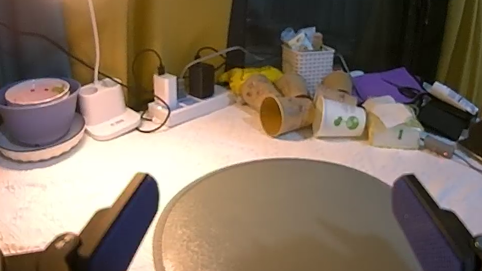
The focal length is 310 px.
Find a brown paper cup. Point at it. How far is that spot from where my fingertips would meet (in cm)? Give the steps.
Where the fingertips would meet: pixel (272, 176), depth ≈ 13.1 cm
Brown paper cup: pixel (256, 87), depth ≈ 62.5 cm
Forward = object depth − fingertip depth = 62.5 − 13.1 = 49.4 cm
Right of the fingertips ≈ -3.2 cm
Down from the fingertips ≈ -4.9 cm
Total distance = √(forward² + right² + down²) = √(49.4² + (-3.2)² + (-4.9)²) = 49.7 cm
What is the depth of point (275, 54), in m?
0.841
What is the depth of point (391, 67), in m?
1.279
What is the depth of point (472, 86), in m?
1.070
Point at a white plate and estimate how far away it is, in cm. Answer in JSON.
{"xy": [10, 149], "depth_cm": 34.5}
